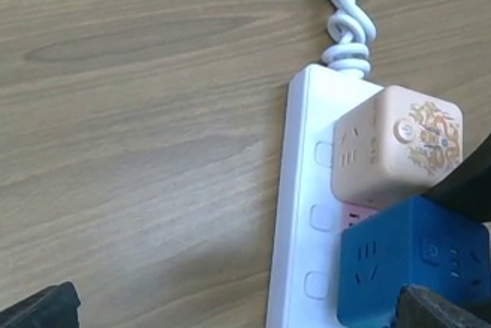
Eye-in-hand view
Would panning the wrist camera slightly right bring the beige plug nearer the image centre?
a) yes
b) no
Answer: a
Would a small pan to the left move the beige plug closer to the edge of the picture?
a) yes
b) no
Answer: a
